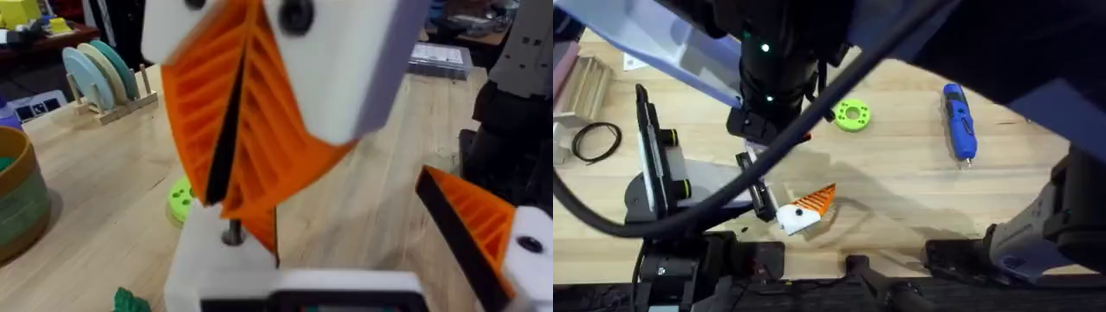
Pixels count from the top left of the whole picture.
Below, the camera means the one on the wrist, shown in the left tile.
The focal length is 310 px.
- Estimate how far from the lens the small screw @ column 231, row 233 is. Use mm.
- Approx. 110 millimetres
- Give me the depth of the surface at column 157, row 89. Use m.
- Approx. 0.679 metres
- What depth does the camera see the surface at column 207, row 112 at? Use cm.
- Approx. 13.4 centimetres
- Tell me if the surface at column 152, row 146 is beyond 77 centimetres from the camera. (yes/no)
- No
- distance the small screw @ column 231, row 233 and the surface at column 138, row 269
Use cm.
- Approx. 26.3 centimetres
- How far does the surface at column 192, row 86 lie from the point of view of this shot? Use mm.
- Approx. 135 millimetres
